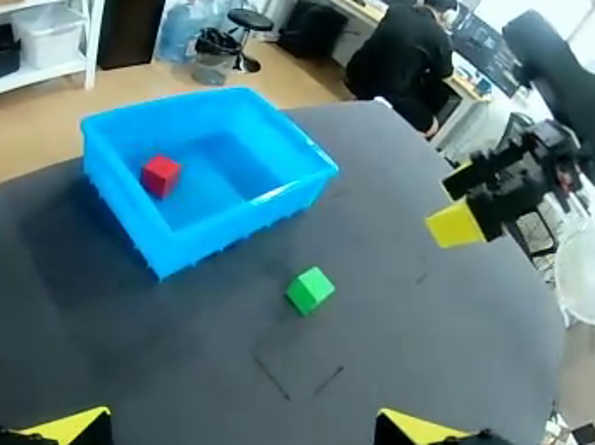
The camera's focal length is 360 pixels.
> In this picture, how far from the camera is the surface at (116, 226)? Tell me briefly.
I'd estimate 0.3m.
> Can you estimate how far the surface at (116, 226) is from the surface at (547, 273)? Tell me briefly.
Straight line: 2.6m.
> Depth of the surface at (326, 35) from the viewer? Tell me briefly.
The depth is 2.7m.
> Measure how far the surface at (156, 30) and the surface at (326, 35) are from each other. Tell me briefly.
Estimated: 1.5m.
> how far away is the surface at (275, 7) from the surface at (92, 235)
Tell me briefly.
Best guess: 2.7m.
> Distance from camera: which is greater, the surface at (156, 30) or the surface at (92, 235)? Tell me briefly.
The surface at (156, 30) is the farther one.
